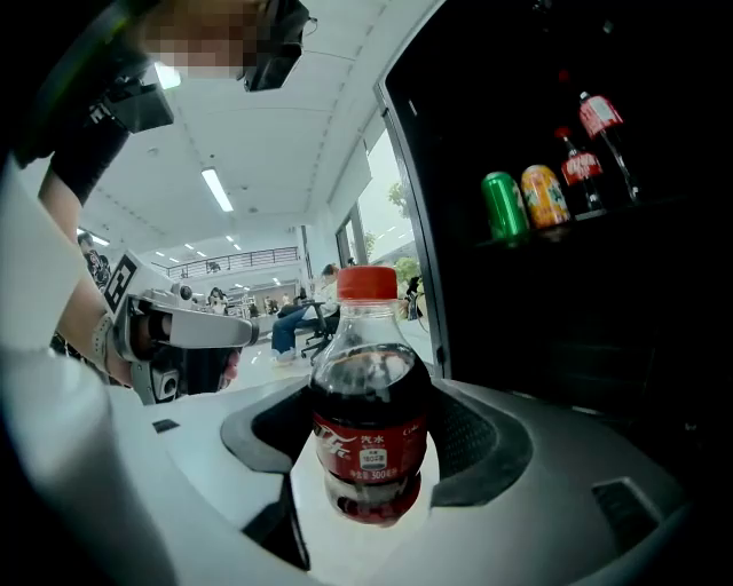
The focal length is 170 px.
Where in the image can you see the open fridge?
(596, 287)

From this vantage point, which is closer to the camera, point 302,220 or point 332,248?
point 332,248

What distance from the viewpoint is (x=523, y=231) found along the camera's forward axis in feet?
0.622

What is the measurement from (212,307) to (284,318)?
328.8 centimetres

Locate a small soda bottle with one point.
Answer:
[369,402]

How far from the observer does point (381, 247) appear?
201.6 cm

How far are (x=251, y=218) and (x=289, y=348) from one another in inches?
125.99

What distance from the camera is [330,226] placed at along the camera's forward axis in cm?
321.3

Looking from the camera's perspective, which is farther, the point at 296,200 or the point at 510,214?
the point at 296,200

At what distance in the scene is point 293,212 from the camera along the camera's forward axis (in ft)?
12.031

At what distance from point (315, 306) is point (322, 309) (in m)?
0.143

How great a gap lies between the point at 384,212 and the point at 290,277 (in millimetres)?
3806

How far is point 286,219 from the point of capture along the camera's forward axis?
3.592 meters

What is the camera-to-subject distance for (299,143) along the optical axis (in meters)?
1.891

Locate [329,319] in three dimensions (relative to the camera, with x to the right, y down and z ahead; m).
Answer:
(-0.431, 0.269, 1.791)

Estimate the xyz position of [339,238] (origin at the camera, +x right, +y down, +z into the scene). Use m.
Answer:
(-0.575, -1.053, 3.151)

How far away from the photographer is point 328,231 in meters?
3.204

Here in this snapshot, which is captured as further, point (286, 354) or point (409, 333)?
point (286, 354)

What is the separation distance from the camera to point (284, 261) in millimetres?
4726
